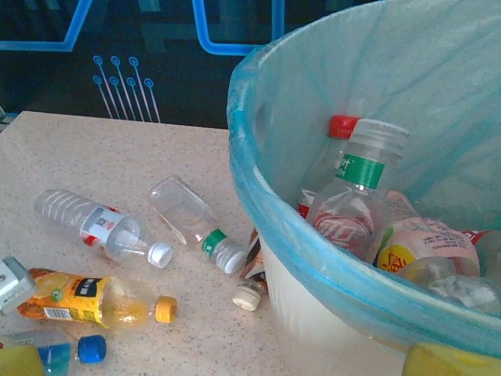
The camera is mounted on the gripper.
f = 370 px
Input: A card covers exactly one half of the image, right or left. Which half must it be if the red cap located at column 342, row 125 is hidden?
Output: right
Input: If the gripper is at the image centre, which way, left or right, must it move in the image to get away from the red cap located at column 342, row 125?
Output: left
Input: Suppose the left side of the image were blacked out. Would the part of the bin located at column 423, row 65 be hidden?
Output: no
